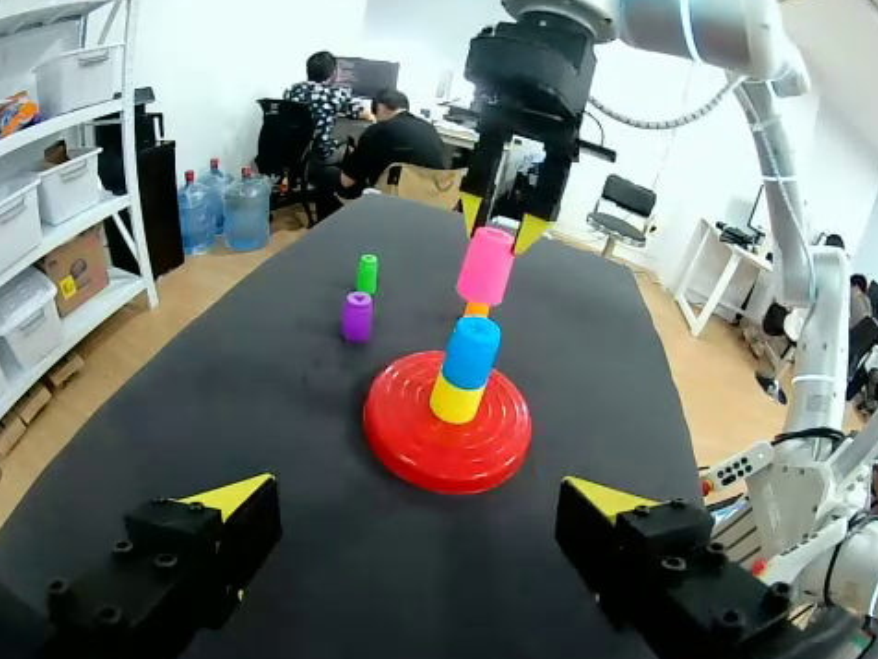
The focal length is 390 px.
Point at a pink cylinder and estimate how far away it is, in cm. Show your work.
Location: (484, 263)
Opposite edges: (463, 260), (509, 272)
Size in pixels = √((509 − 463)² + (272 − 260)²) = 48 px
Real size ≈ 3.8 cm
Distance = focal length × real size / size in pixels = 390 × 3.8 / 48 = 30.9 cm
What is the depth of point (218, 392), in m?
0.367
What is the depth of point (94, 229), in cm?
113.6
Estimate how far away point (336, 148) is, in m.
2.006
